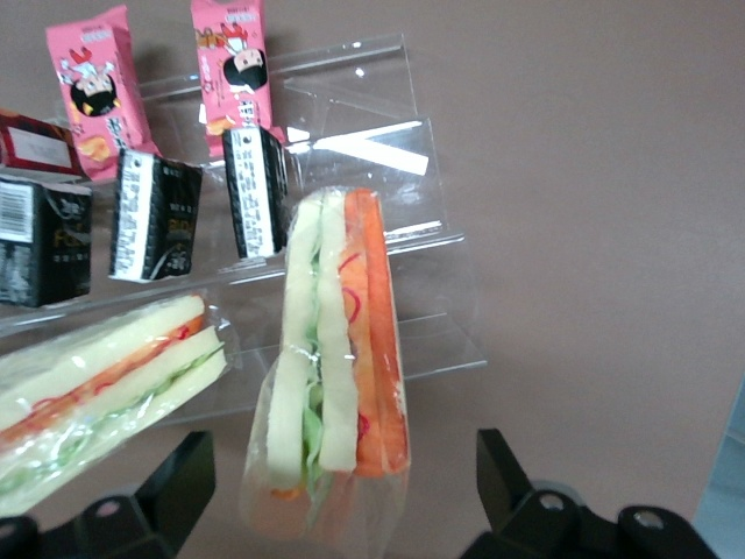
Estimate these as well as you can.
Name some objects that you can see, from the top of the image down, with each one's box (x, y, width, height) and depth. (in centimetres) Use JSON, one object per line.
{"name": "pink snack package", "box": [191, 0, 93, 156], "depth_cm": 32.0}
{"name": "pink snack package", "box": [47, 6, 112, 175], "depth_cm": 32.1}
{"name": "clear acrylic display stand", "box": [0, 35, 484, 385], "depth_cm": 39.1}
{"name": "red snack box", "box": [0, 108, 84, 74], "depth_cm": 31.2}
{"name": "black snack package", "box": [222, 126, 66, 133], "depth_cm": 25.1}
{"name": "black snack package", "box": [109, 150, 94, 132], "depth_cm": 25.5}
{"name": "black snack package", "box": [0, 177, 92, 130], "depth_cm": 25.8}
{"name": "wrapped sandwich", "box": [241, 189, 169, 368], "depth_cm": 15.6}
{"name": "wrapped sandwich", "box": [0, 295, 227, 221], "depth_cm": 19.7}

